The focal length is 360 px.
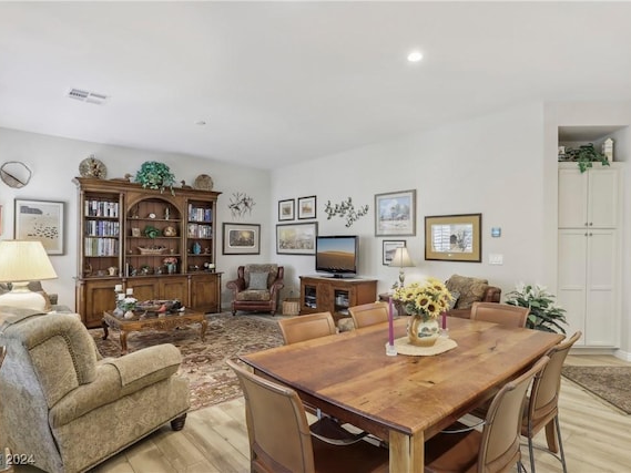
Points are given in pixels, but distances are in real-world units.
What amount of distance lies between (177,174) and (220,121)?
2.30m

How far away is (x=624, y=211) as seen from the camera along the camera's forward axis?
401 centimetres

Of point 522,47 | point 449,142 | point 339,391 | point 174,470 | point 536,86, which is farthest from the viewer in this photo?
point 449,142

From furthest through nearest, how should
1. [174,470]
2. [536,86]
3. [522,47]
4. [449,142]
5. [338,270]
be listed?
[338,270]
[449,142]
[536,86]
[522,47]
[174,470]

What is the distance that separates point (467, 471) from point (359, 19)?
108 inches

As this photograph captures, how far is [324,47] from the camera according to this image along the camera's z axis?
114 inches

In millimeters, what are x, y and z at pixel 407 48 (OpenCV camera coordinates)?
(753, -1538, 2882)

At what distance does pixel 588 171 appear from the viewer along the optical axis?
407cm

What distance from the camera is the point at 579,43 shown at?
2770 mm

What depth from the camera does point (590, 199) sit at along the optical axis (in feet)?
13.4

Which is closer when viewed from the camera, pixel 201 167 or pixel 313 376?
pixel 313 376

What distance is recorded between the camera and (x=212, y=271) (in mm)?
6737

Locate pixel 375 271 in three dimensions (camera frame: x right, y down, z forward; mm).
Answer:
(975, 574, 5740)

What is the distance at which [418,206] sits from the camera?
201 inches

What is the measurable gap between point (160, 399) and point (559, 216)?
4459 millimetres

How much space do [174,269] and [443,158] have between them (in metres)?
4.81

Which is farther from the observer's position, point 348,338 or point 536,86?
point 536,86

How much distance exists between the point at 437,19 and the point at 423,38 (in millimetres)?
232

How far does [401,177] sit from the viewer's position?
5342 mm

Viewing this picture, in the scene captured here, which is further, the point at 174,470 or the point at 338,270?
the point at 338,270

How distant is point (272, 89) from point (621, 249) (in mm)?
4373

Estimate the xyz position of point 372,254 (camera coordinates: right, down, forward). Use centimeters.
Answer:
(93, 29, 578)

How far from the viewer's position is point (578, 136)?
4345 mm
